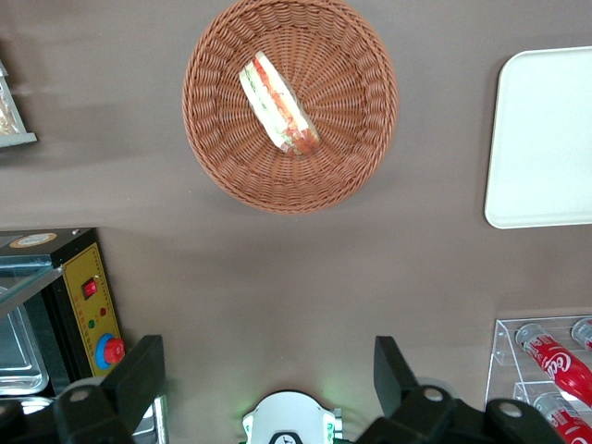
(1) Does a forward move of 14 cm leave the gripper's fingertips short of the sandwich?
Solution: yep
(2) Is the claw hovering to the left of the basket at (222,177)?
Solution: nope
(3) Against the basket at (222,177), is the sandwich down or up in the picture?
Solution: up
